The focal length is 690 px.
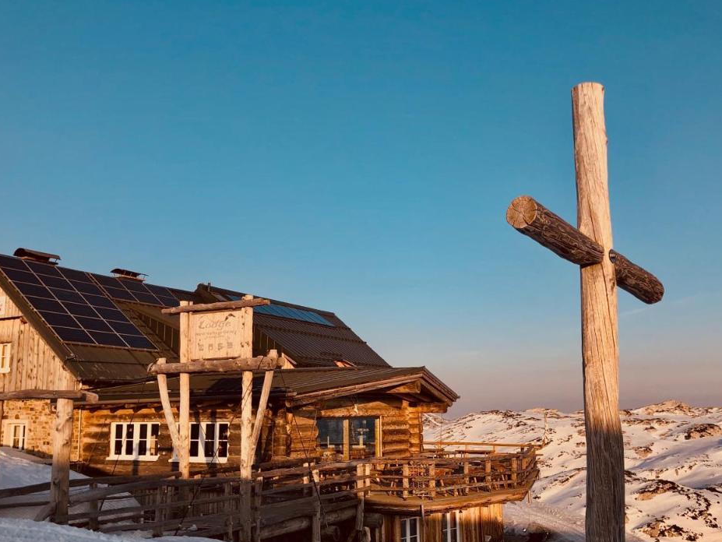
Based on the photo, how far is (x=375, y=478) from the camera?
61.4 feet

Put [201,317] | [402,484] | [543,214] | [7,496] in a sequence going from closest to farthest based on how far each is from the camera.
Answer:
[543,214], [7,496], [201,317], [402,484]

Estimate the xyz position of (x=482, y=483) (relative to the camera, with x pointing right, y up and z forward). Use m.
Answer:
(3.49, -6.11, 19.73)

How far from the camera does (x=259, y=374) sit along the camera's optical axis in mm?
20937

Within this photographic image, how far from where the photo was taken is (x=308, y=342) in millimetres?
29406

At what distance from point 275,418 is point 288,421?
41cm

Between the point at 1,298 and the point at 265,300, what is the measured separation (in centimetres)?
1544

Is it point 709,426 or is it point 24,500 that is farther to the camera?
point 709,426

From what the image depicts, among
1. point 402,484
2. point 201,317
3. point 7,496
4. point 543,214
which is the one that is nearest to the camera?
point 543,214

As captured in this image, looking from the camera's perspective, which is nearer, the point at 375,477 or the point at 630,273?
the point at 630,273

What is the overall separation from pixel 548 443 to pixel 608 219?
40.0 metres

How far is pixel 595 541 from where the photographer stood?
231 inches

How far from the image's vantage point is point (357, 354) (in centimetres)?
3115

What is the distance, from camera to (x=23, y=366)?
24557mm

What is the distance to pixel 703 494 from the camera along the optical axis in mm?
28048

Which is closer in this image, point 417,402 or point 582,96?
point 582,96

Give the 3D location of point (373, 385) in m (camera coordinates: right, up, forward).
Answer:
(0.37, -3.34, 20.15)

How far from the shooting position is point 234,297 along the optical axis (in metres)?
33.6

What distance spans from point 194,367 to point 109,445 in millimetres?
8257

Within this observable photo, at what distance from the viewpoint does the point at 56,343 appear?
2366cm

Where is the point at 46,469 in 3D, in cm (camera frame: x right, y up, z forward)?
(-902, -569, 1980)

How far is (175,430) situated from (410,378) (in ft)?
25.5

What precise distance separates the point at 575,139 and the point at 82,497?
35.3ft
